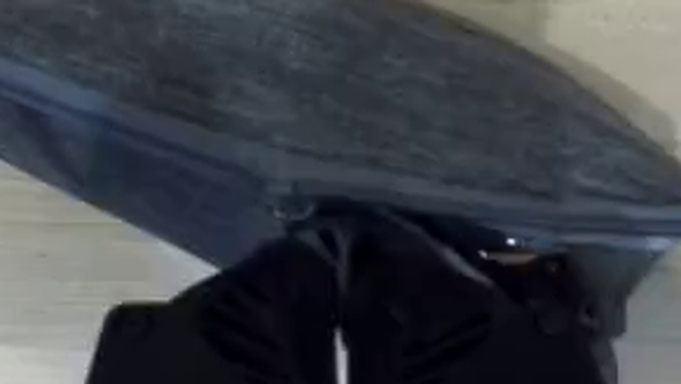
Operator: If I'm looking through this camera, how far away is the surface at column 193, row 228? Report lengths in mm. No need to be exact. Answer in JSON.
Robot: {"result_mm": 233}
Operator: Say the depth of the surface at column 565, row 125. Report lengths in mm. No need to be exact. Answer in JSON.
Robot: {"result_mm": 207}
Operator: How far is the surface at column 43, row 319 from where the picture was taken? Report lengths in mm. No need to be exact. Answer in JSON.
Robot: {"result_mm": 302}
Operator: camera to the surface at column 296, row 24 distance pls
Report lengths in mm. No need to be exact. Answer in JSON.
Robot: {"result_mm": 211}
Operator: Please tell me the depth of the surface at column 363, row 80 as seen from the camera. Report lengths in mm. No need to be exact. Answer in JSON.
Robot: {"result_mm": 207}
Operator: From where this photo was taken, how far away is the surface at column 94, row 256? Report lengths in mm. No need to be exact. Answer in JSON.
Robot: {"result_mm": 292}
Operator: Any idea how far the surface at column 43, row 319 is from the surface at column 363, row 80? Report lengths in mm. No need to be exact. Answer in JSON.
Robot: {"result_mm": 162}
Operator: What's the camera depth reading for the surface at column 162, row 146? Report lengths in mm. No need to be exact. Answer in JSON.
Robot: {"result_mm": 201}
